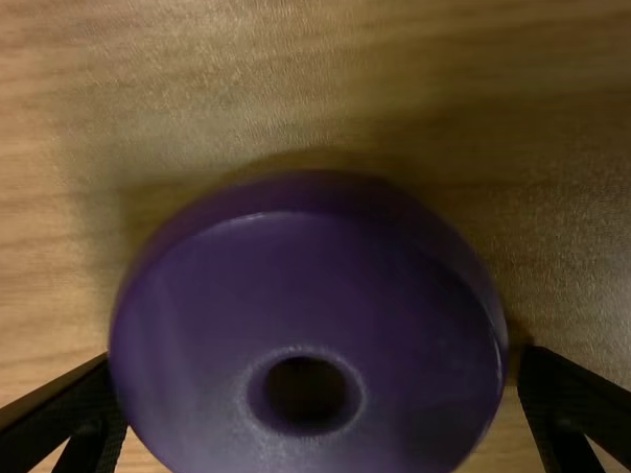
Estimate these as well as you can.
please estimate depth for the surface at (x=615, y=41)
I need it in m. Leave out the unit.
0.065

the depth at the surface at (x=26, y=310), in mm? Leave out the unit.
92

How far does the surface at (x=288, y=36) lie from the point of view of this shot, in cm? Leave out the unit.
6.7

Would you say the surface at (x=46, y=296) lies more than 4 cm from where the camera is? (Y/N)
Y

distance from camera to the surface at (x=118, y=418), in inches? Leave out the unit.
3.0

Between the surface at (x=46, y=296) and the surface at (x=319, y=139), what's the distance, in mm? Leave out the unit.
69

